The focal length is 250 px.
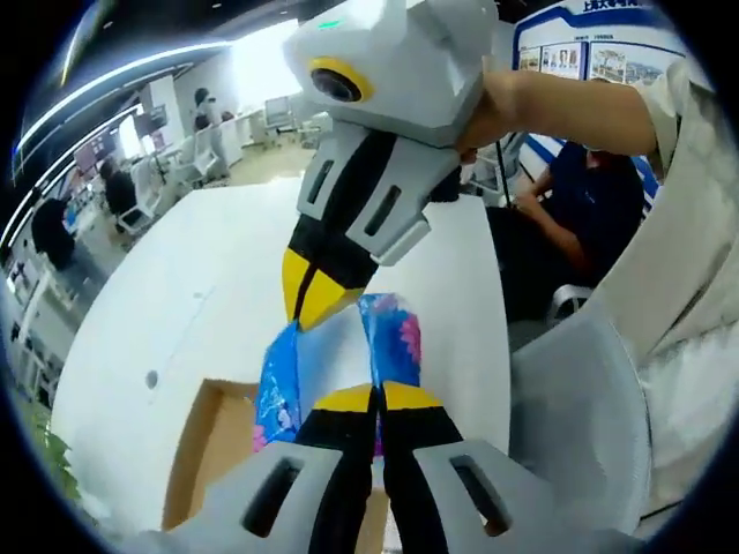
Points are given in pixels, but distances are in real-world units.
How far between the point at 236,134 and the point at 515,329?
4448 millimetres

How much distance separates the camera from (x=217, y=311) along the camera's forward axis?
1.278 feet

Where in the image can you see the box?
[203, 456]

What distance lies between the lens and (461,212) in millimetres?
584

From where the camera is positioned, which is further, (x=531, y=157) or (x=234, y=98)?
(x=234, y=98)

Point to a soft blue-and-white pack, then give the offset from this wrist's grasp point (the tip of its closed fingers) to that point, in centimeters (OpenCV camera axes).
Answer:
(390, 337), offset (0.9, -1.6, 0.9)

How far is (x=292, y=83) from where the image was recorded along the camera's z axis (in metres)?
3.284

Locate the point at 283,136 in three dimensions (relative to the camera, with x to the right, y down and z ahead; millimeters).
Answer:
(-1743, -2533, 3707)

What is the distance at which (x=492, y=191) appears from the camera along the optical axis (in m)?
1.434

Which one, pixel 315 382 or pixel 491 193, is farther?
pixel 491 193

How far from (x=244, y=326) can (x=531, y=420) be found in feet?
1.569

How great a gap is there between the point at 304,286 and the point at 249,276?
38.3cm

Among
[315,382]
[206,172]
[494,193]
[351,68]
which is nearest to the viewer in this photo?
[351,68]

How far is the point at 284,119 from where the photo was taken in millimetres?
3458

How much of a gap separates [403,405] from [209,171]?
3.157m

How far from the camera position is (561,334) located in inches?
9.81

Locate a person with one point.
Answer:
(589, 196)

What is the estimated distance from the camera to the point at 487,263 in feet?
1.505

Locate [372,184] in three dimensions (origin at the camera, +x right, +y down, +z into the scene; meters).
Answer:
(-0.003, -0.050, 0.129)

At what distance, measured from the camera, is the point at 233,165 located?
3147 millimetres
